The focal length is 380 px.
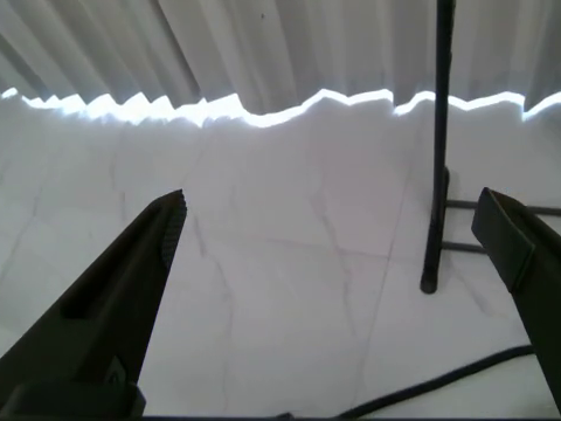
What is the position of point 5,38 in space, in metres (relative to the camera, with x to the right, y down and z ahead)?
(-1.135, -0.714, 1.623)

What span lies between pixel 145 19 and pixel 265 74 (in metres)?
0.444

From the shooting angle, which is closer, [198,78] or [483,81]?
[483,81]

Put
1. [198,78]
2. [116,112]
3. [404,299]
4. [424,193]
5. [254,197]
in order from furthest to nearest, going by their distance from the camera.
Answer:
1. [116,112]
2. [198,78]
3. [254,197]
4. [424,193]
5. [404,299]

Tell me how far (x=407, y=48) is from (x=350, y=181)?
18.51 inches

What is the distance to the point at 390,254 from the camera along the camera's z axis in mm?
1033

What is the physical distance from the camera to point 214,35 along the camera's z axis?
1272mm

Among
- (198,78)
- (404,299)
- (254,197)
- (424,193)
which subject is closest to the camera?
(404,299)

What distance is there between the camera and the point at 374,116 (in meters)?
1.354

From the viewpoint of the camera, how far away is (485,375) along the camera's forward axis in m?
0.792

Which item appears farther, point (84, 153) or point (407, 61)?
point (84, 153)

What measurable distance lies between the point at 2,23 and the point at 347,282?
166.2 centimetres

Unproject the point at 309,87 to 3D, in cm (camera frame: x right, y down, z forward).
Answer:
(11.2, -46.8, 144.1)

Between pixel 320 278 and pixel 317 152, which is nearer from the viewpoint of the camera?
pixel 320 278

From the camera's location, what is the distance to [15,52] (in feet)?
5.675

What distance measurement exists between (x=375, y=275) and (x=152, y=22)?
3.659 feet

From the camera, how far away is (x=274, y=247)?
1.151m

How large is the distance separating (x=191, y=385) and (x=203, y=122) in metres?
0.997

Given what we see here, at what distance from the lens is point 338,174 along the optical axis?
1253mm

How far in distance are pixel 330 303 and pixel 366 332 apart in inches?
4.80

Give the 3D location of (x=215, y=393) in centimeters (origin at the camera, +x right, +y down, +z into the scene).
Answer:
(-15.6, 44.6, 93.1)

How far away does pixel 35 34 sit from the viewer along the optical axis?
1.547 m

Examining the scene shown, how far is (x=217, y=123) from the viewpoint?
1531 millimetres
